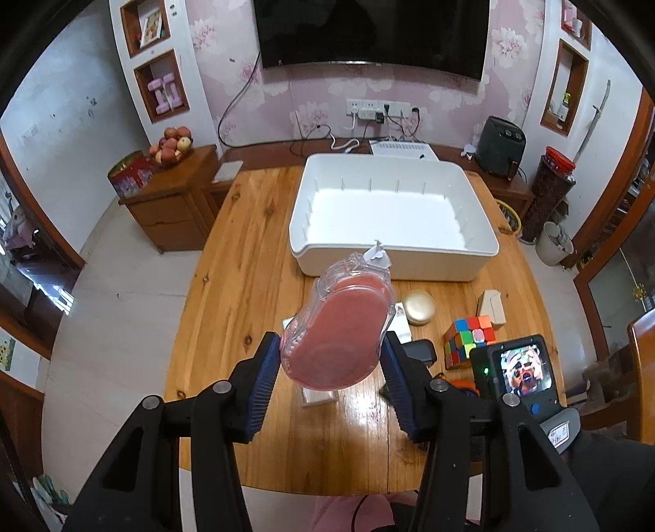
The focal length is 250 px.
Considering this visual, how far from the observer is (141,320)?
3.611ft

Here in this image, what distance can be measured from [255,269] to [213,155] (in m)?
1.108

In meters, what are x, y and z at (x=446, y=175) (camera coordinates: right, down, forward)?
(0.252, -0.210, 0.466)

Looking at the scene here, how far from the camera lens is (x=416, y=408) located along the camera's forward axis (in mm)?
66

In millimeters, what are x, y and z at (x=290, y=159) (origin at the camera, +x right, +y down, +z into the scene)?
(-192, -582, 1174)

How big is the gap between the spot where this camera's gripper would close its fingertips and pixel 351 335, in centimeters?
3.1

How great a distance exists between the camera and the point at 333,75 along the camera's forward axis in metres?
0.972

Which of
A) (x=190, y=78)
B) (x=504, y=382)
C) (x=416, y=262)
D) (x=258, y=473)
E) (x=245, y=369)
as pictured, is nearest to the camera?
(x=245, y=369)

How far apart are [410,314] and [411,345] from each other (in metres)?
0.052

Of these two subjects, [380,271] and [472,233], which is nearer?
[380,271]

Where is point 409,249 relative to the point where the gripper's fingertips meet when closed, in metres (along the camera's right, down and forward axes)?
(0.107, -0.067, 0.192)

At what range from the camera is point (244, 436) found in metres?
0.060

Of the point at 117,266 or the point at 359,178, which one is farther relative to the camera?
the point at 117,266

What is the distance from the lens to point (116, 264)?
1339mm

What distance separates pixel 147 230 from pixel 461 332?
1544mm

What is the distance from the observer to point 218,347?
1.093ft

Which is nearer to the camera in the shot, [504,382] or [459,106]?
[504,382]

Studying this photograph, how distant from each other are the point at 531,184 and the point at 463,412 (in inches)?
64.65

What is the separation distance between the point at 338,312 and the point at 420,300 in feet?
0.921

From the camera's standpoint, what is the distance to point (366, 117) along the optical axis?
1143 mm

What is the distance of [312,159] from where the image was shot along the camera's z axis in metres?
0.467

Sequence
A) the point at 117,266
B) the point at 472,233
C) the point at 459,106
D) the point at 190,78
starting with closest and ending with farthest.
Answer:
the point at 472,233 < the point at 190,78 < the point at 459,106 < the point at 117,266

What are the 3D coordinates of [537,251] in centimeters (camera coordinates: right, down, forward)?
(136.5, -15.0, 122.4)

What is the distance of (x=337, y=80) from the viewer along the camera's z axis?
998 mm

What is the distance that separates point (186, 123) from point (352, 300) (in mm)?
1503

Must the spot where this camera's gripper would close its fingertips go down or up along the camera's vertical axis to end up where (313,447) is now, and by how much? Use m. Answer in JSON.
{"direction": "down", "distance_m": 0.175}

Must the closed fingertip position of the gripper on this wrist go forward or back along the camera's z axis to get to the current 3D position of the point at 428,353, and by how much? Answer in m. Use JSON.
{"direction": "forward", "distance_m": 0.162}
